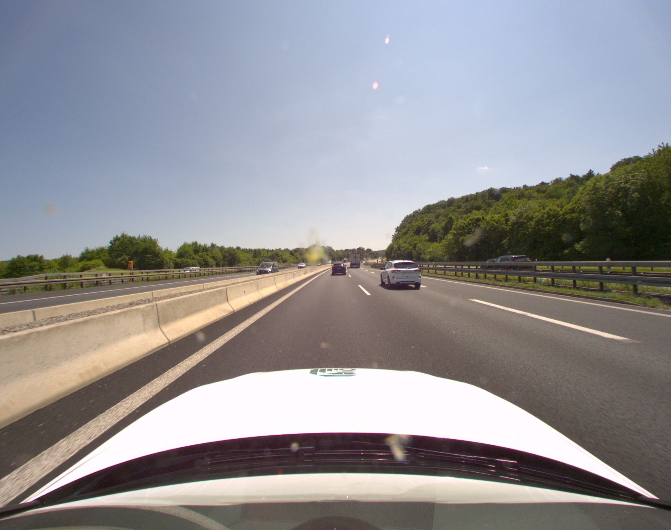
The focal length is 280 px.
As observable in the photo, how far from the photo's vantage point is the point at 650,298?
10029 millimetres

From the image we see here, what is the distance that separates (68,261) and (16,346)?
97.0 meters

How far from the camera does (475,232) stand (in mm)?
73828

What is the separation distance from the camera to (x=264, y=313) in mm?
8689

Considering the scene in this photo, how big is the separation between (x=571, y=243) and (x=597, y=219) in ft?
21.4

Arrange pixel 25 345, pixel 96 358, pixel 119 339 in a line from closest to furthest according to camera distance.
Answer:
pixel 25 345
pixel 96 358
pixel 119 339

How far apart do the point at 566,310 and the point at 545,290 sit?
6.54 meters

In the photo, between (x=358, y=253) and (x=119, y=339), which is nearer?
(x=119, y=339)

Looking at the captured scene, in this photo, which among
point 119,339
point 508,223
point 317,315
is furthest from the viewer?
point 508,223

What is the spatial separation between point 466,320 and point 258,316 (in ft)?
18.8

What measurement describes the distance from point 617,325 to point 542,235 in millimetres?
57990

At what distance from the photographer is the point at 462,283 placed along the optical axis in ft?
65.9

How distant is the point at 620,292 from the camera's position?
1091cm

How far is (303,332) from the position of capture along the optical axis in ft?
20.4

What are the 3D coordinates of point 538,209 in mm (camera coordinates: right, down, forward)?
(39768, -10723, 56517)

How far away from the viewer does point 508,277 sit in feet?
62.6

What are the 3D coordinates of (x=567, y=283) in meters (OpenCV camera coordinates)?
(11.93, 0.95, 14.89)

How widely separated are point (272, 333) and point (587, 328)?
694cm

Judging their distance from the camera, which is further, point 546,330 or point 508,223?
point 508,223

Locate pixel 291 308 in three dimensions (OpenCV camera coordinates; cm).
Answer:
(-147, 144, 936)

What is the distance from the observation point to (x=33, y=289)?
19036 mm

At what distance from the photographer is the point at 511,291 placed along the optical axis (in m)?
14.3

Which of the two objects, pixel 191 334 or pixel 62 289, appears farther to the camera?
pixel 62 289
